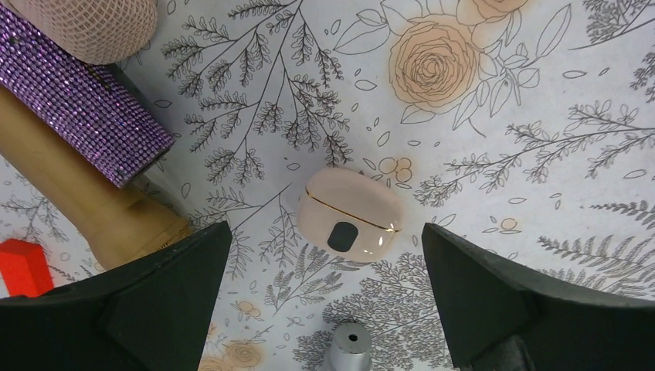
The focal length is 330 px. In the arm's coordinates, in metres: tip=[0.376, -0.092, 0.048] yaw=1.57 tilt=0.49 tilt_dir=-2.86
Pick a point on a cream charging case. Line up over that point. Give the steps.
Cream charging case: at (351, 214)
Going straight down, the gripper lands at: (328, 216)
Error right in the image ≈ 0.011 m
Error up in the image ≈ 0.002 m
Image right, in the arm's axes = (cos(yaw), sin(yaw)) = (cos(1.57), sin(1.57)) = (0.001, 1.000)
Image up, in the arm's axes = (-sin(yaw), cos(yaw)) = (-1.000, 0.001)
Move = error right · image right + error up · image up = 0.011 · (0.001, 1.000) + 0.002 · (-1.000, 0.001) = (-0.002, 0.011) m
Target = tip + move = (0.376, -0.092) + (-0.002, 0.011) = (0.374, -0.081) m
Distance to move = √((-0.002)² + 0.011²) = 0.011 m
Lined up before the move (within 0.02 m)? 0.011 < 0.02, so yes
